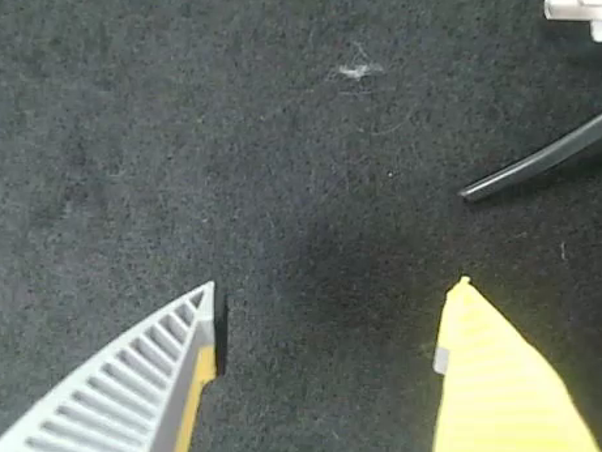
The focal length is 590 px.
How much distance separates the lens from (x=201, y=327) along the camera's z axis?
0.111 metres

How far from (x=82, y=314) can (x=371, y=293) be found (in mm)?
75

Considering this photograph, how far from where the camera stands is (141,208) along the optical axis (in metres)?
0.149

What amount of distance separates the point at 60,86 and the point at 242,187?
53 mm

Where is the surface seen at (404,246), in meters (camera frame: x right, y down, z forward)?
(0.026, 0.005, 0.151)

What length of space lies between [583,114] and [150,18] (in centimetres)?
10.7

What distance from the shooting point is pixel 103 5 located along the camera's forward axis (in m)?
0.144

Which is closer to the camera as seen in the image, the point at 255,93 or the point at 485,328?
the point at 485,328

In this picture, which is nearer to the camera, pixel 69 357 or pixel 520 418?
pixel 520 418

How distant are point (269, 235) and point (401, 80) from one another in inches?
1.97

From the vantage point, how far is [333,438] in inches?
6.13

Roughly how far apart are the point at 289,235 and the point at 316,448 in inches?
2.19

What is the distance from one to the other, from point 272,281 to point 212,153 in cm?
3.6

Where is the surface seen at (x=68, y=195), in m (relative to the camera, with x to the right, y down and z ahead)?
(-0.060, -0.008, 0.149)

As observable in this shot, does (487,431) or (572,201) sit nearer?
(487,431)

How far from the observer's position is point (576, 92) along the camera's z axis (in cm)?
14.8

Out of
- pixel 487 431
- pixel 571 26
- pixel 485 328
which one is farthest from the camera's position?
pixel 571 26

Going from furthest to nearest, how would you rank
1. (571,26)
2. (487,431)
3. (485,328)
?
1. (571,26)
2. (485,328)
3. (487,431)

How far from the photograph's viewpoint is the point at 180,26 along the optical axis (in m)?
0.144

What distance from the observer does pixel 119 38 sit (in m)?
0.145

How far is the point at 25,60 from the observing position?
0.477 ft

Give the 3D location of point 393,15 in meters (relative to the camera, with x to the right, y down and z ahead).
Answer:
(0.022, -0.051, 0.145)

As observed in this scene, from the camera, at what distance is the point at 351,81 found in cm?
14.6
